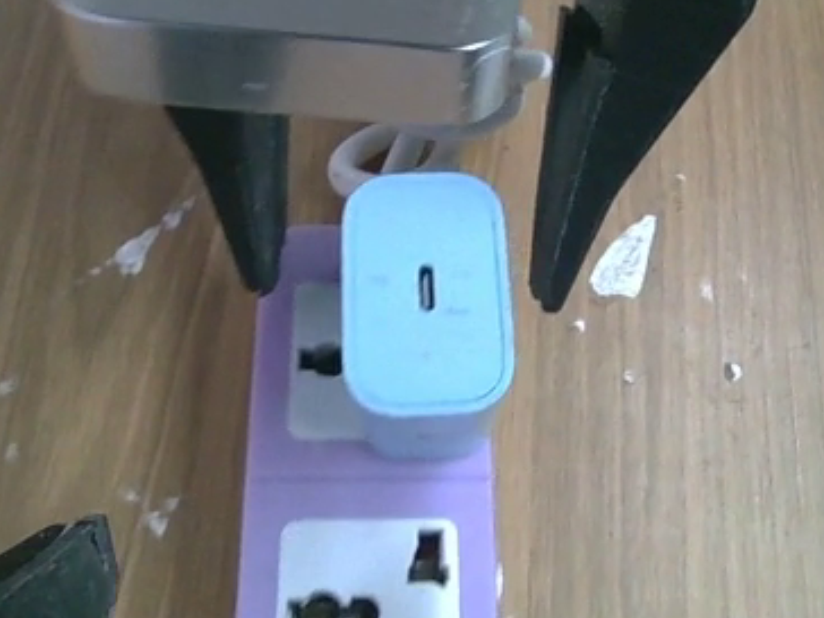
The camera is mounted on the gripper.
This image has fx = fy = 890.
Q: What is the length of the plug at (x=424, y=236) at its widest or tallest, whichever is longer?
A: About 5.3 centimeters.
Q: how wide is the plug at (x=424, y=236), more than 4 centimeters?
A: No.
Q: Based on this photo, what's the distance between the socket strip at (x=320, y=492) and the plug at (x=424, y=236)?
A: About 5.7 centimeters.
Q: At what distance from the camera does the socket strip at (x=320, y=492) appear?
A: About 17.2 centimeters.
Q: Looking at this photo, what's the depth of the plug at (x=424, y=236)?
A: About 15.1 centimeters.
